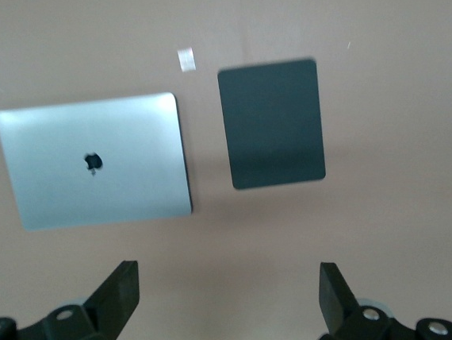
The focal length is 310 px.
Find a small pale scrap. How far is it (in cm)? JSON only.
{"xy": [185, 56], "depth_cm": 49.3}
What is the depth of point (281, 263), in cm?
56.3
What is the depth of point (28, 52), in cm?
49.1
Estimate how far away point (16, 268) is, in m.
0.563
